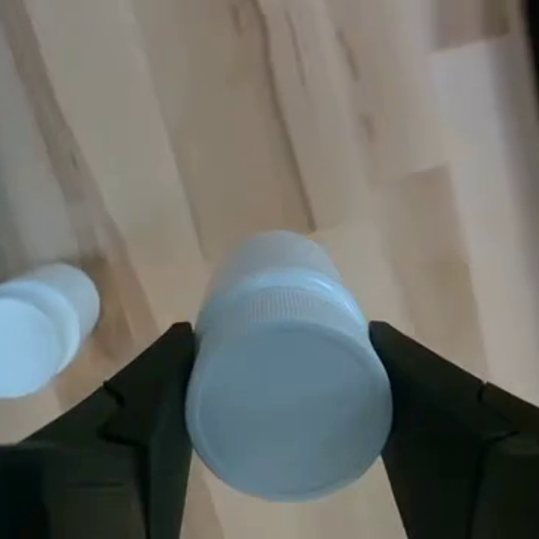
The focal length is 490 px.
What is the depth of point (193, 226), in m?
0.237
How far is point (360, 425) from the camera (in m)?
0.087
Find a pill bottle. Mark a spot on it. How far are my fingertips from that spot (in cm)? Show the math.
Where the fingertips would meet: at (291, 349), depth ≈ 10.9 cm
Pill bottle: at (288, 393), depth ≈ 8.6 cm
Ahead = object depth − fingertip depth = 8.6 − 10.9 = -2.3 cm
Right of the fingertips ≈ -0.3 cm
Down from the fingertips ≈ 0.4 cm
Straight-line distance = √(ahead² + right² + down²) = √((-2.3)² + (-0.3)² + 0.4²) = 2.4 cm
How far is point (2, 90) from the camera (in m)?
0.218
